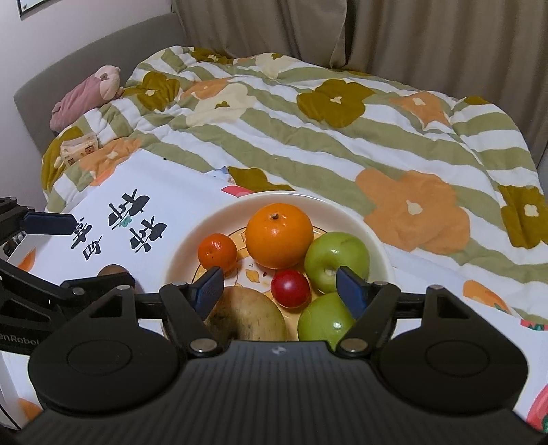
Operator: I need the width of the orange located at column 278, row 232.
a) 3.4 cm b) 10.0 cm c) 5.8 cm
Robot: c
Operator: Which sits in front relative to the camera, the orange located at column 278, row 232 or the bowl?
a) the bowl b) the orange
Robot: b
